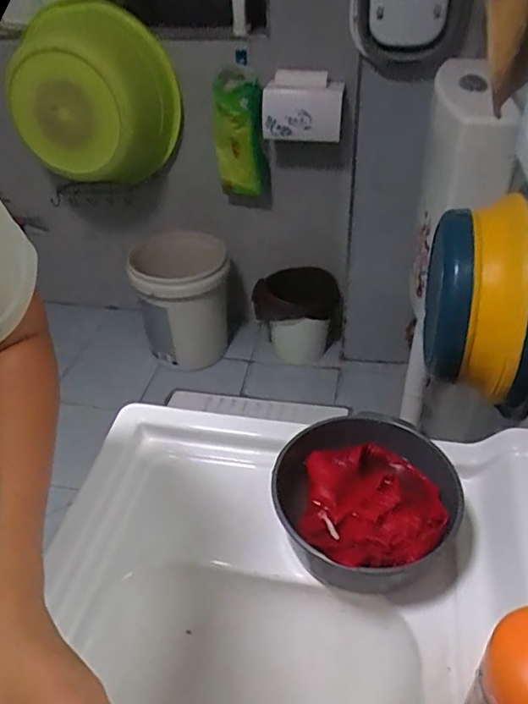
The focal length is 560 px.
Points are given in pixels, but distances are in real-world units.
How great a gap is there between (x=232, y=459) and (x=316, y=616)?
0.176 m

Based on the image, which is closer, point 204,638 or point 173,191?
point 204,638

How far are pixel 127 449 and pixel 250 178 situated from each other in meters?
1.135

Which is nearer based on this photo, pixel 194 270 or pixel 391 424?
pixel 391 424

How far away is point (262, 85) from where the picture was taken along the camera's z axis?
142.7 cm

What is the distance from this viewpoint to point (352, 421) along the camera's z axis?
0.559 metres

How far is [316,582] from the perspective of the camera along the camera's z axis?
49.9 cm

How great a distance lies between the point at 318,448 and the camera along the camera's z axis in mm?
574

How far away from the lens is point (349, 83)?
1.322 m

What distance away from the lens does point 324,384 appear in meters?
1.842

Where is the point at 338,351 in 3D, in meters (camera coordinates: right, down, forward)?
(0.243, -0.001, 1.825)

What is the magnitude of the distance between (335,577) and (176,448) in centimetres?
22.2

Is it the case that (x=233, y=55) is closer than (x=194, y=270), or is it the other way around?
(x=233, y=55)

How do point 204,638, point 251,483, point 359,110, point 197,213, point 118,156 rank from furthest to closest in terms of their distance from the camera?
1. point 197,213
2. point 118,156
3. point 359,110
4. point 251,483
5. point 204,638

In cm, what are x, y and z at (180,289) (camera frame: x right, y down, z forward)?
(-24.7, -18.4, 166.6)

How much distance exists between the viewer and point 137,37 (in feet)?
4.566

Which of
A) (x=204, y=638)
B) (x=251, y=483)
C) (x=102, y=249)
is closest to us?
(x=204, y=638)

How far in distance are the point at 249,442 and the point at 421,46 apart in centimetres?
91.7

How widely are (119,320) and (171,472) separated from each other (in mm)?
1419

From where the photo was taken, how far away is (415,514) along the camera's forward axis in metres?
0.502

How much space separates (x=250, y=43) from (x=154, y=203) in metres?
0.557

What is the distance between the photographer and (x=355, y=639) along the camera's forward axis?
50.0 centimetres

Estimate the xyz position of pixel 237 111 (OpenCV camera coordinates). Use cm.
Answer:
(-7.0, -62.8, 146.5)
